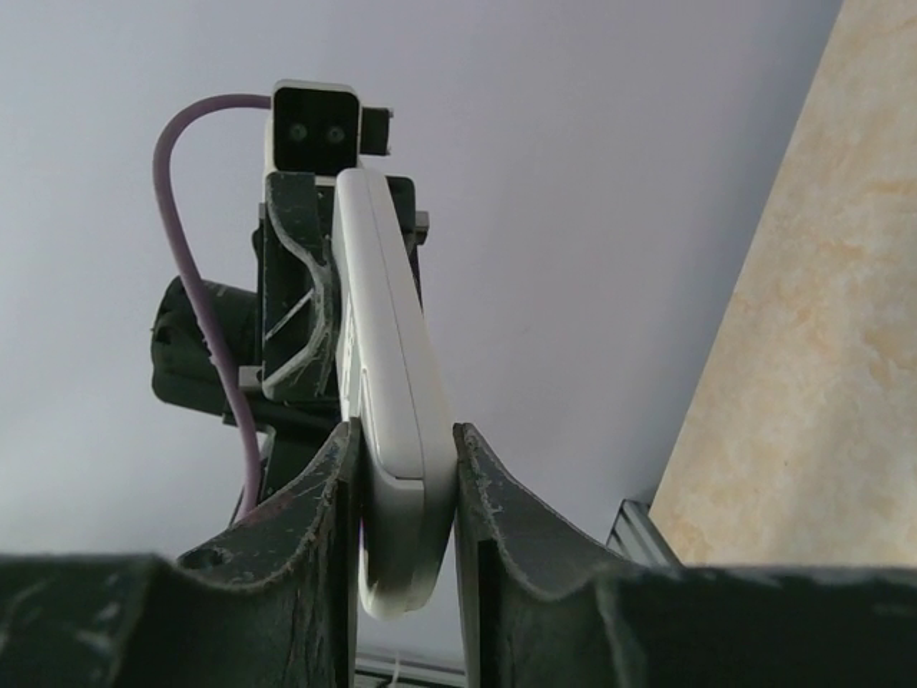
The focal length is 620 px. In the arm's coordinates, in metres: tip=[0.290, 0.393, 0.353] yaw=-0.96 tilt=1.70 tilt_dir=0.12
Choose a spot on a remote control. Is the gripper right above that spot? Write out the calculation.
Remote control: pixel (389, 330)
Going straight down, the gripper lands: right of the image
Offset right in the image ≈ 0.024 m, after correcting for the viewing angle (in raw pixels, the point is left of the landing spot)
Offset up in the image ≈ -0.001 m
Image right, in the arm's axes = (cos(yaw), sin(yaw)) = (cos(-0.96), sin(-0.96)) = (0.574, -0.819)
Image up, in the arm's axes = (-sin(yaw), cos(yaw)) = (0.819, 0.574)
Move = offset right · image right + offset up · image up = 0.024 · (0.574, -0.819) + (-0.001) · (0.819, 0.574) = (0.013, -0.020) m
New position = tip + move = (0.290, 0.393) + (0.013, -0.020) = (0.303, 0.373) m
Length of the move = √(0.013² + (-0.020)²) = 0.024 m
Lined up (within 0.02 m)? 0.024 ≥ 0.02, so no
